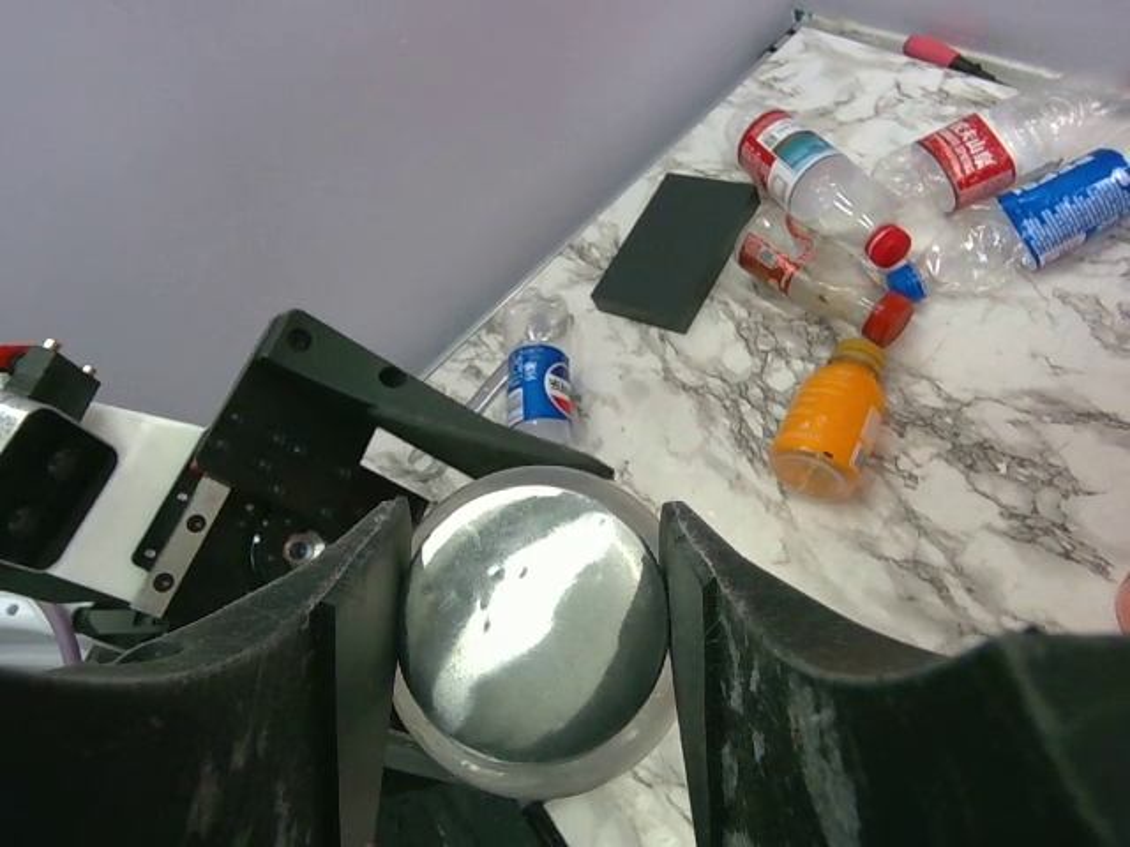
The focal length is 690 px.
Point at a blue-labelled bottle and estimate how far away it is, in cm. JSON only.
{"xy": [535, 322], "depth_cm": 70.1}
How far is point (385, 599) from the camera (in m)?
0.12
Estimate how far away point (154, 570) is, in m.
0.21
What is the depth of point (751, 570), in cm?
10.2
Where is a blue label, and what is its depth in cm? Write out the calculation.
Position in the image: (1077, 202)
Opposite edges: (1056, 171), (1093, 235)
Size in the image = sqrt((1093 - 1056)^2 + (235 - 171)^2) = 74 px
Real size ≈ 5.4 cm
Distance from the camera = focal length * real size / size in the image = 690 * 5.4 / 74 = 50.4 cm
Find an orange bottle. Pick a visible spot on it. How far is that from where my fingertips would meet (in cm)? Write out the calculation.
Where the fingertips would meet: pixel (543, 519), depth ≈ 14.9 cm
Orange bottle: pixel (834, 422), depth ≈ 47.2 cm
Forward = object depth - fingertip depth = 47.2 - 14.9 = 32.3 cm
Right of the fingertips ≈ 18.6 cm
Down from the fingertips ≈ -2.4 cm
Straight-line distance = sqrt(forward^2 + right^2 + down^2) = sqrt(32.3^2 + 18.6^2 + (-2.4)^2) = 37.3 cm
